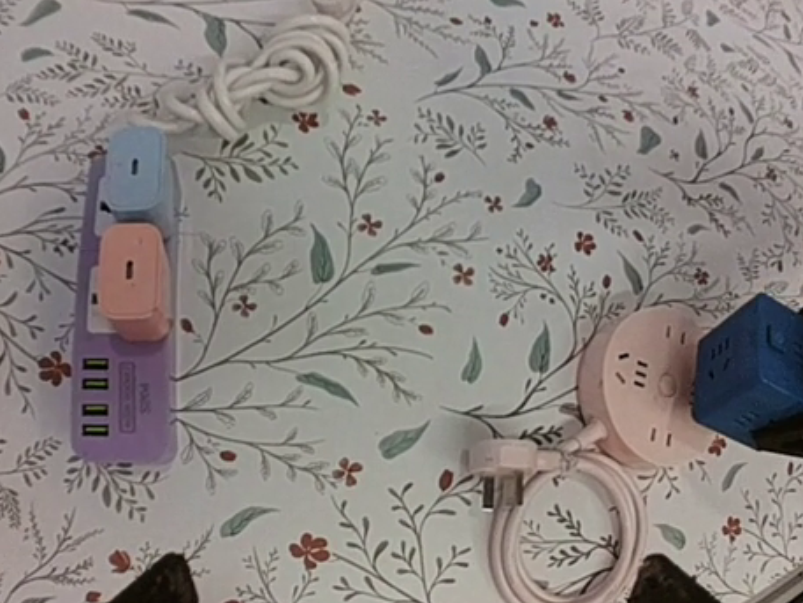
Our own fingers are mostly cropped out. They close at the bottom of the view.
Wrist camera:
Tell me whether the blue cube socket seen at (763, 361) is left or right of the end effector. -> right
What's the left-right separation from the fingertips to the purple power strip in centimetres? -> 13.6 centimetres to the left
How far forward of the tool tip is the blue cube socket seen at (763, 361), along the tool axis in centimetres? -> 16.7 centimetres
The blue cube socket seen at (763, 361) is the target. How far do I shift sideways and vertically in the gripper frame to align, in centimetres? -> 17.8 centimetres to the right, 6.1 centimetres down
